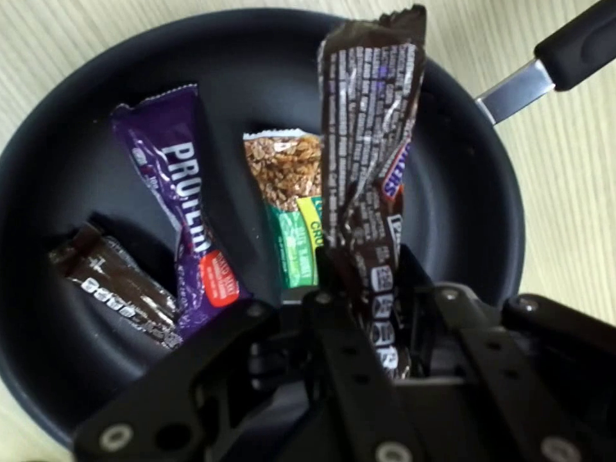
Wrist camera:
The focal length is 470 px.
The distance between the camera and the surface at (17, 31) comes out to 22 cm.
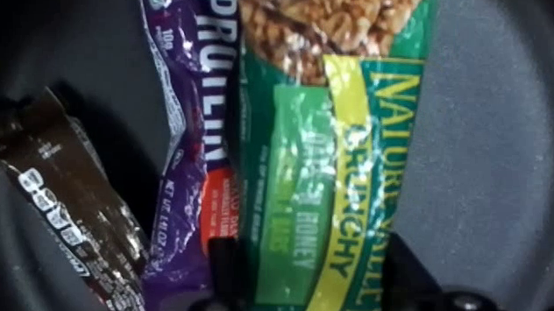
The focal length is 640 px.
The distance between the camera and the surface at (383, 295) comes out to 16 cm.
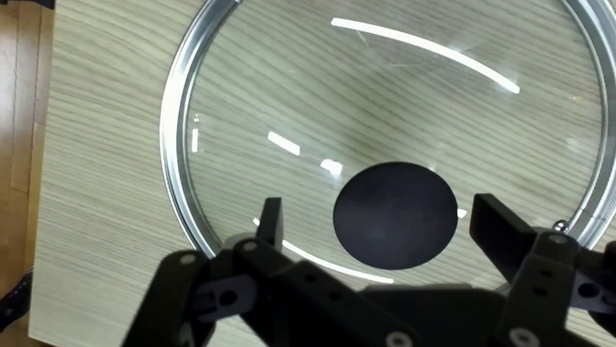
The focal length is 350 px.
The distance between the camera and the surface at (310, 201) comes out to 24 cm.
